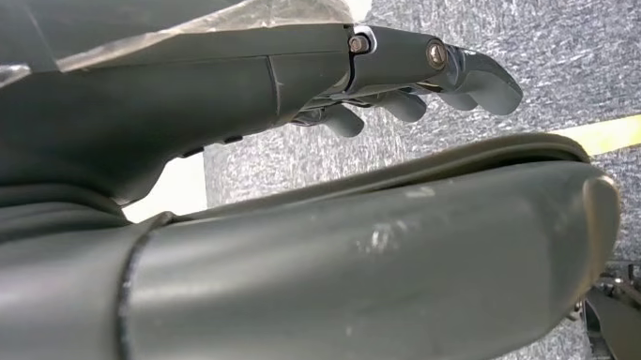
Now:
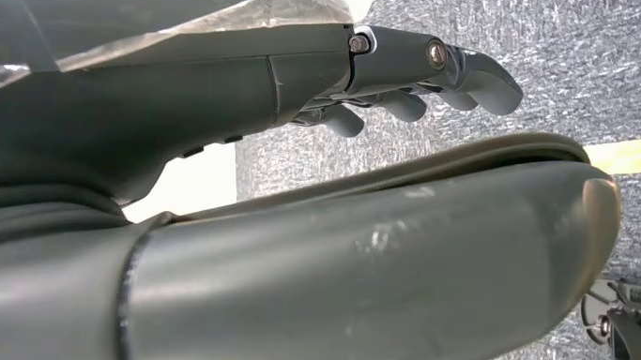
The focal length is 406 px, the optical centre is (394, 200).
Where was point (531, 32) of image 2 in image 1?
[492, 25]
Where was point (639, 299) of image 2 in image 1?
[607, 274]
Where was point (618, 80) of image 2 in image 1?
[575, 67]
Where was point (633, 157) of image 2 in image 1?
[593, 140]
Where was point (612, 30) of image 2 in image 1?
[567, 20]
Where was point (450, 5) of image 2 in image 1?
[412, 2]
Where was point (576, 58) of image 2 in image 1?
[536, 48]
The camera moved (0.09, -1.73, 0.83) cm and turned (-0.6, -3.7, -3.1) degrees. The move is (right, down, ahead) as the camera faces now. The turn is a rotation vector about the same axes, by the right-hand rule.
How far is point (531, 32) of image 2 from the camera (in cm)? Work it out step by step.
In image 1: (492, 25)
Lens distortion: small
With the camera's turn undone = (492, 25) rotated by (0.6, 3.7, 3.1) degrees = (530, 23)
Shift in y = 23 - 32 = -9 px, too small to triangulate
Depth by eye: about 64.0 cm
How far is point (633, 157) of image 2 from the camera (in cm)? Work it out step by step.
In image 1: (593, 140)
Lens distortion: small
With the camera's turn undone = (593, 140) rotated by (0.6, 3.7, 3.1) degrees = (630, 145)
Shift in y = 145 - 157 = -12 px
Pixels from centre = 145 - 200 = -55 px
Depth = (focal length * move down - pixels from centre * move ahead) / shift = (406 * (-1.73) - (-55) * 0.83) / (-12) = (-702.38 - (-45.65)) / (-12) = -656.73 / (-12) = 54.7 cm
